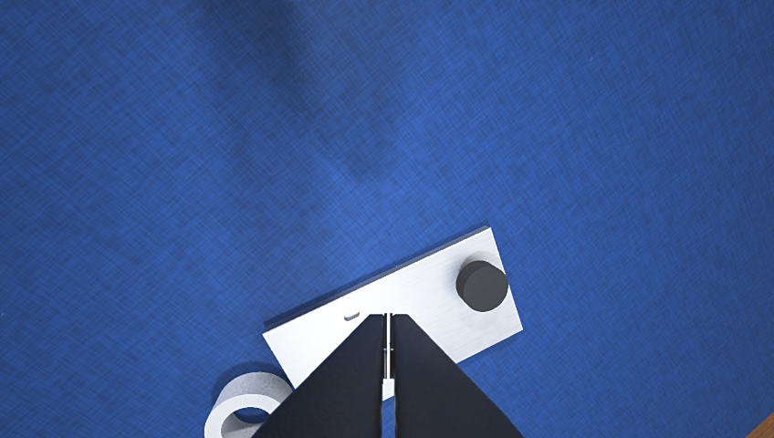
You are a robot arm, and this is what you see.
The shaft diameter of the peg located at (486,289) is 3 centimeters.
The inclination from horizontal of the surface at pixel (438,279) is 0 deg.
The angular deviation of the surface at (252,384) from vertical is 0 deg.
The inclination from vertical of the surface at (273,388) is 0 deg.
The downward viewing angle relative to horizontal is 75 deg.
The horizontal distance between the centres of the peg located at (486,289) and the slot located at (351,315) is 9 centimeters.
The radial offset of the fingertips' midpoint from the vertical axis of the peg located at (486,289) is 8 centimeters.
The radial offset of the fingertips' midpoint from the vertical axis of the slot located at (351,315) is 4 centimeters.
